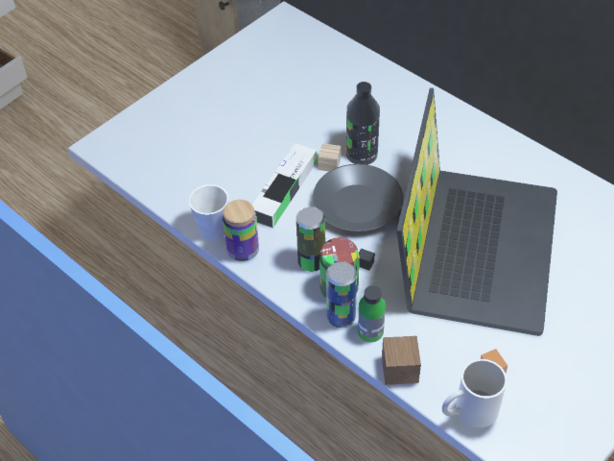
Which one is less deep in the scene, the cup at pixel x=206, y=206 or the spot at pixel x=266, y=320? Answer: cup at pixel x=206, y=206
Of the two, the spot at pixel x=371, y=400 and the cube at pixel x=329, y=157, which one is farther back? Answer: spot at pixel x=371, y=400
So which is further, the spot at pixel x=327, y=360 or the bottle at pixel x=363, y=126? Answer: spot at pixel x=327, y=360
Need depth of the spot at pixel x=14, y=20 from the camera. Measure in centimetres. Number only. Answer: 354
